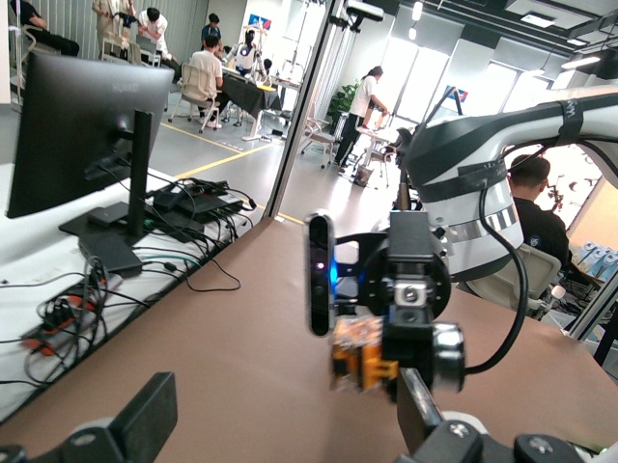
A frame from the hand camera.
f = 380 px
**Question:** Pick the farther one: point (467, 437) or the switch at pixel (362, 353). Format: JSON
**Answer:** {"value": "switch at pixel (362, 353)"}

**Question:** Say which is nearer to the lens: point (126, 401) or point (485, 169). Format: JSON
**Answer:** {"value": "point (485, 169)"}

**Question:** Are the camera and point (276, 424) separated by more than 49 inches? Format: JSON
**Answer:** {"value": false}

